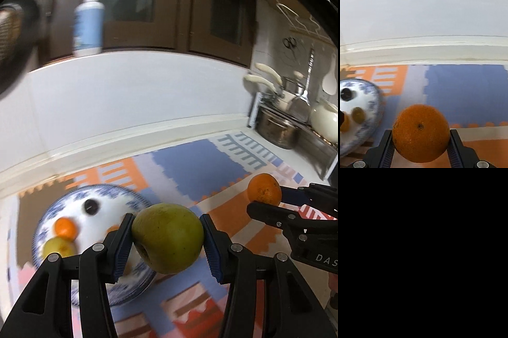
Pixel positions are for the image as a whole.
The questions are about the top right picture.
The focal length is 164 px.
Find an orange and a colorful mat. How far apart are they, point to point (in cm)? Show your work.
Orange: at (420, 133), depth ≈ 9.5 cm
Colorful mat: at (470, 88), depth ≈ 31.8 cm
Gap across the image ≈ 10.5 cm
Depth gap = 31.8 - 9.5 = 22.3 cm
Total distance = sqrt(gap across the image^2 + depth gap^2) = sqrt(10.5^2 + 22.3^2) = 24.6 cm
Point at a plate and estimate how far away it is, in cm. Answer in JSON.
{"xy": [375, 93], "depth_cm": 31.6}
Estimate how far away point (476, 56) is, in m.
0.39
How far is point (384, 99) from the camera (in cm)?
31.8
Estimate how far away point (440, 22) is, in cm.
36.2
